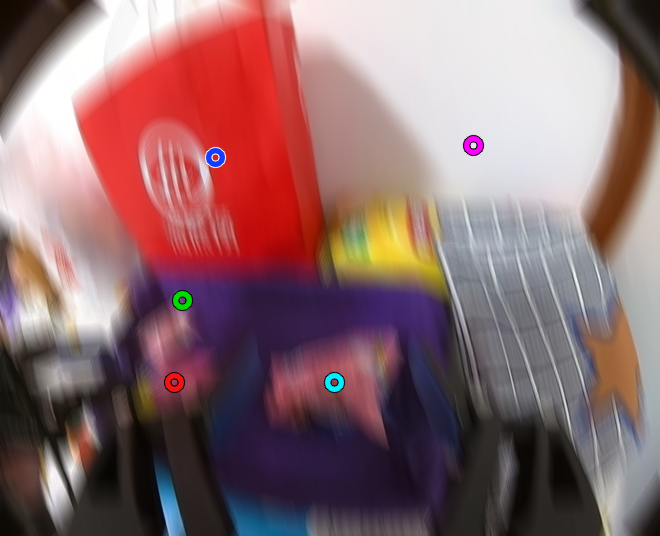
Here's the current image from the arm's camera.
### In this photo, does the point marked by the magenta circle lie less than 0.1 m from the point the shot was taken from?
no

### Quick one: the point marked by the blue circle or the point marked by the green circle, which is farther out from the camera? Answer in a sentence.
Of the pair the point marked by the green circle and the point marked by the blue circle, the one farther out is the point marked by the green circle.

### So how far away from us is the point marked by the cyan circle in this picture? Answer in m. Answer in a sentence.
The point marked by the cyan circle lies at roughly 0.133 m from the camera.

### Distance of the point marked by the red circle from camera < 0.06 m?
no

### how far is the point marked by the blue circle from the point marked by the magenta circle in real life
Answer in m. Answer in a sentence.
The point marked by the magenta circle and the point marked by the blue circle are 0.276 m apart.

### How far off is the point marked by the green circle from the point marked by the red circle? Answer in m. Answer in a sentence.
The segment joining the point marked by the red circle and the point marked by the green circle has a length of 0.151 m.

